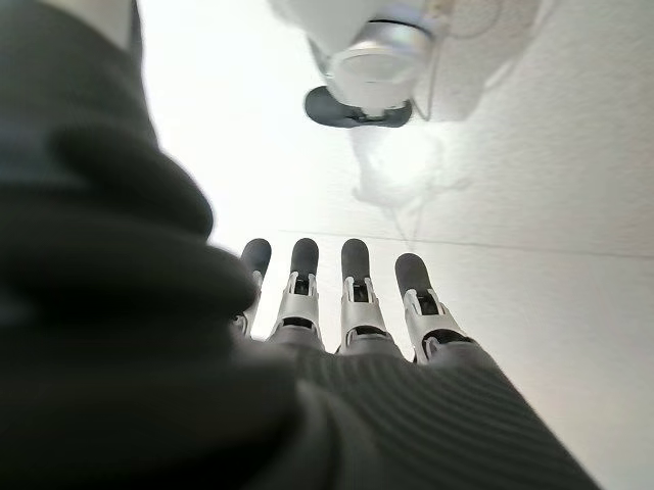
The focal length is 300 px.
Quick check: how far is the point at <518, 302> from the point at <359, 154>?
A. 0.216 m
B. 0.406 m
B. 0.406 m
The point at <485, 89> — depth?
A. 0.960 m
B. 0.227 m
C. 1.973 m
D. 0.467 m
D. 0.467 m
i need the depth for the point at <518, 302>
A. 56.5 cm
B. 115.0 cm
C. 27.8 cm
A. 56.5 cm
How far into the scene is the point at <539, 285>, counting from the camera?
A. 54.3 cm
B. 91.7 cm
A. 54.3 cm
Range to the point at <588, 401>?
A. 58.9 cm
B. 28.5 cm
A. 58.9 cm
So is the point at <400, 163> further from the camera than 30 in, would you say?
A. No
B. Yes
A. No
